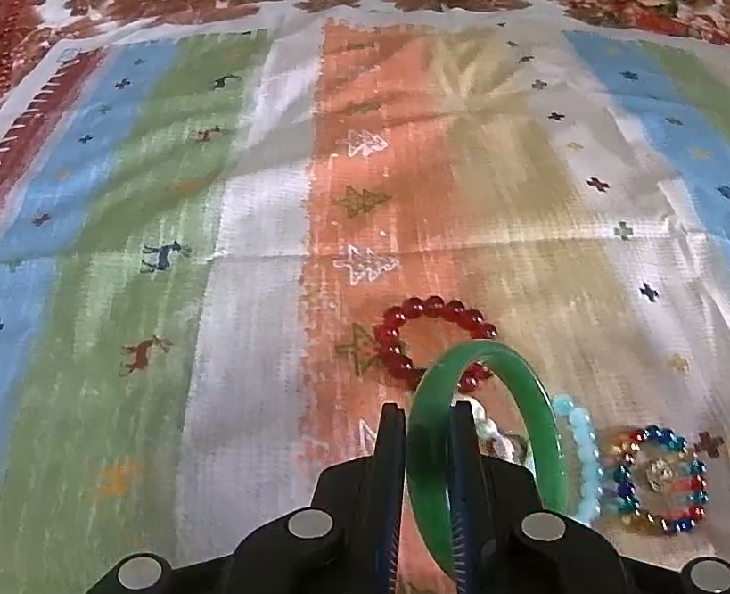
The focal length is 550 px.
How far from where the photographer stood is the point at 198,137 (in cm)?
46.6

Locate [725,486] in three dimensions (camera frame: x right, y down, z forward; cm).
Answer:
(19.9, 10.9, 24.6)

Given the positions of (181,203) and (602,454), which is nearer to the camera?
(602,454)

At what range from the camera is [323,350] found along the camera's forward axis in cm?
32.0

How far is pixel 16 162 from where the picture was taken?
46.0cm

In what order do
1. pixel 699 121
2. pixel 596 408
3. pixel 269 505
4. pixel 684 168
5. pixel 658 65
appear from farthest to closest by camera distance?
pixel 658 65 > pixel 699 121 > pixel 684 168 > pixel 596 408 > pixel 269 505

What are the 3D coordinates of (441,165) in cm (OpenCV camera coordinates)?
(6.1, -10.7, 43.4)

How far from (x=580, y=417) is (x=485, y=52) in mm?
457

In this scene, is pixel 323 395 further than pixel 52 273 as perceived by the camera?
No

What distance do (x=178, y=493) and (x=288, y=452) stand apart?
0.06 metres

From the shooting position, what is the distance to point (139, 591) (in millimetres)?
63

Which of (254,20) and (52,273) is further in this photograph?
(254,20)

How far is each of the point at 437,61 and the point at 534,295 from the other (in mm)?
332

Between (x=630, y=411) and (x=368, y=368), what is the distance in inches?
6.08

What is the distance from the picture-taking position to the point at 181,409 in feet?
0.95

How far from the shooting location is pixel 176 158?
446 mm

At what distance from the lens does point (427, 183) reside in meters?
0.42

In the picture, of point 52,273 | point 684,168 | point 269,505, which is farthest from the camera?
point 684,168

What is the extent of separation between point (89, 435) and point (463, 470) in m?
0.26

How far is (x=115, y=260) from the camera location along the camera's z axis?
36.6 cm

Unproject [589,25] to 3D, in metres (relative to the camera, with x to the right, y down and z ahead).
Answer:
(0.304, -0.380, 0.649)

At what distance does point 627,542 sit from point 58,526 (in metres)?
0.29

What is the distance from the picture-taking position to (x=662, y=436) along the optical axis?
269mm
